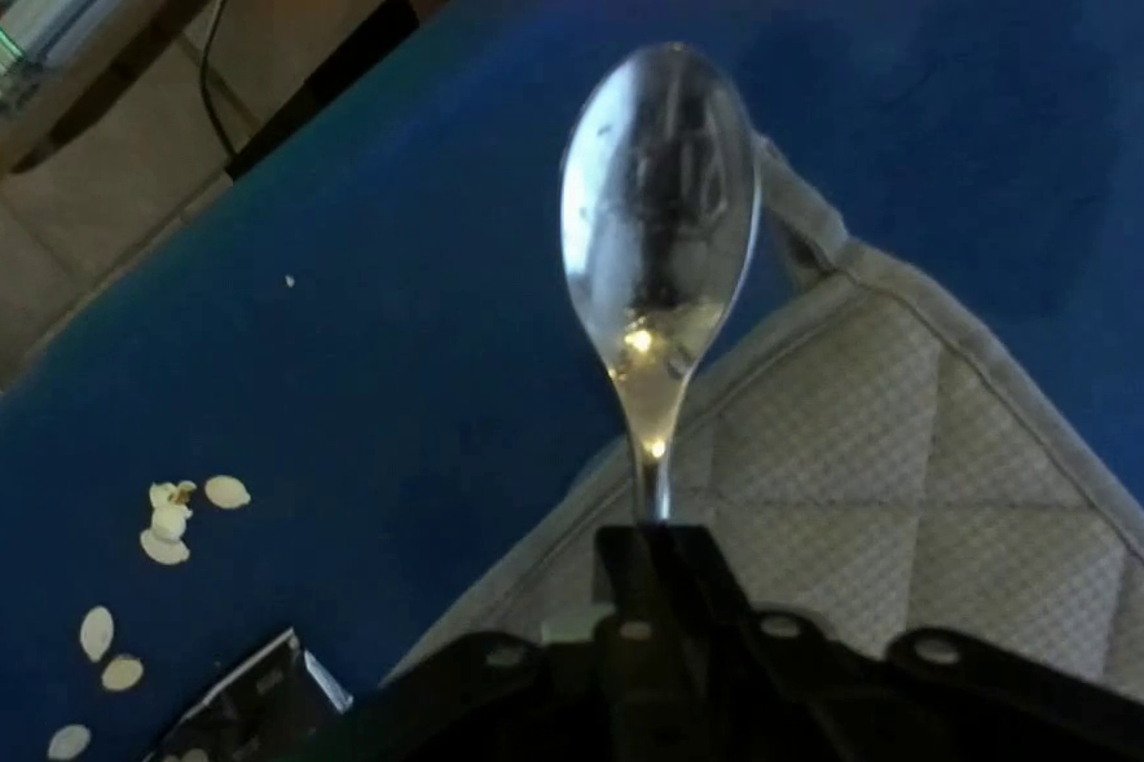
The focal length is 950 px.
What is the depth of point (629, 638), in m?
0.125
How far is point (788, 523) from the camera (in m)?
0.244
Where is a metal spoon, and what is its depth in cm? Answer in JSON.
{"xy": [663, 150], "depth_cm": 16.5}
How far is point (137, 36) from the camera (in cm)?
47.3
